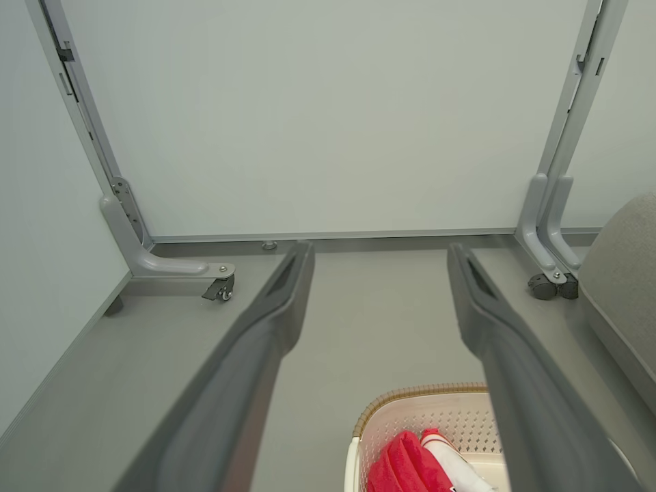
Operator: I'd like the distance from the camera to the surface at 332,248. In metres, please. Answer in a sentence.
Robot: Relative to the camera, the surface at 332,248 sits at a depth of 0.939 metres.
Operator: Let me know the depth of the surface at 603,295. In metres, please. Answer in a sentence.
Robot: The depth of the surface at 603,295 is 0.541 metres.
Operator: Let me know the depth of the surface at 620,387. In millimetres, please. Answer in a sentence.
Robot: From the lens, the surface at 620,387 is about 548 millimetres away.
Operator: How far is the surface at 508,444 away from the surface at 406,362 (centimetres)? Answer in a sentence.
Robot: Between the surface at 508,444 and the surface at 406,362, the distance is 61.2 centimetres.
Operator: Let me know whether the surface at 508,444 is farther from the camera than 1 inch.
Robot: yes
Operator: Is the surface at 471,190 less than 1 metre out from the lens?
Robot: yes
